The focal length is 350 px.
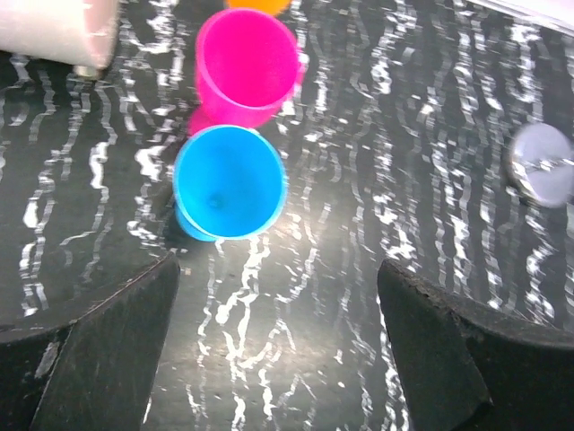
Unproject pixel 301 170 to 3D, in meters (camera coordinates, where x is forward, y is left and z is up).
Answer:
(0.456, -0.027, 0.062)

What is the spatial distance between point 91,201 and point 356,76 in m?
0.382

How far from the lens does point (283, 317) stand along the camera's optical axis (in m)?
0.428

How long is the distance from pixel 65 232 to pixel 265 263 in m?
0.221

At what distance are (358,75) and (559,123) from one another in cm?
40.9

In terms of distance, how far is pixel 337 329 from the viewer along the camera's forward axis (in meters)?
0.448

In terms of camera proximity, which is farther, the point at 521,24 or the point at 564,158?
the point at 521,24

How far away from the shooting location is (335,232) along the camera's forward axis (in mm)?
462

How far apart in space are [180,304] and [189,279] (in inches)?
1.15

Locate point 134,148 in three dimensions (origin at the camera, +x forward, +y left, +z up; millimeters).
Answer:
(396, 165, 78)

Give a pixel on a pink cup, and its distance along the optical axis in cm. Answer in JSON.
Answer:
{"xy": [247, 64], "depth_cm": 32.6}

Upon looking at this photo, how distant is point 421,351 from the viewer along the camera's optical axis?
10.1 centimetres

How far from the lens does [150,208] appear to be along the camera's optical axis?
1.291 feet

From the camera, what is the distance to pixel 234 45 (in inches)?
12.01

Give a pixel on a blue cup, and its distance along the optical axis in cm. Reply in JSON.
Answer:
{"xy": [228, 180], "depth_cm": 33.5}

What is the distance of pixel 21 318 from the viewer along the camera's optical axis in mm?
345

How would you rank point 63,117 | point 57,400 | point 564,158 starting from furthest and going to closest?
point 564,158
point 63,117
point 57,400

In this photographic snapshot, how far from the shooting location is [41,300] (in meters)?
0.352

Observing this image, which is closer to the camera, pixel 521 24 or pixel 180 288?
pixel 180 288
